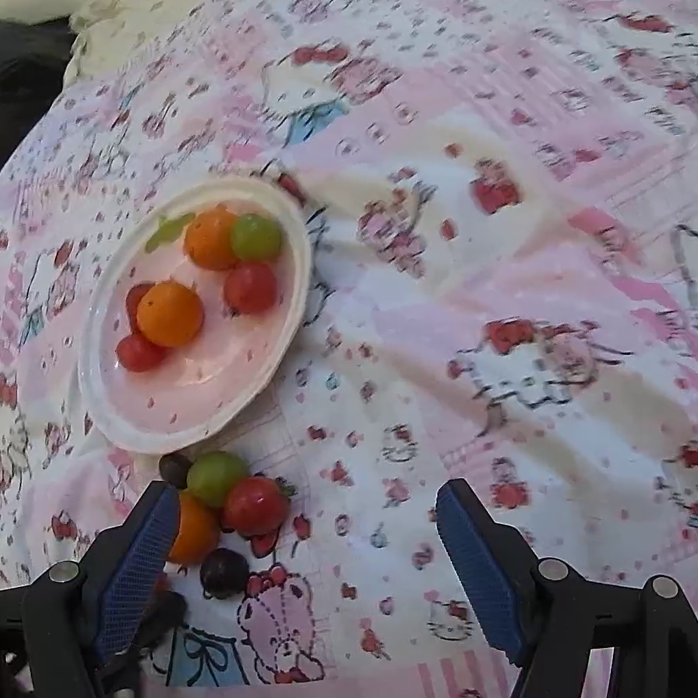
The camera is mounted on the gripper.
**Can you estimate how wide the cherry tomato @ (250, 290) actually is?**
3.3 cm.

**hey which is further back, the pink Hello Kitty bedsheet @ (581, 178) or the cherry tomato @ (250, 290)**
The cherry tomato.

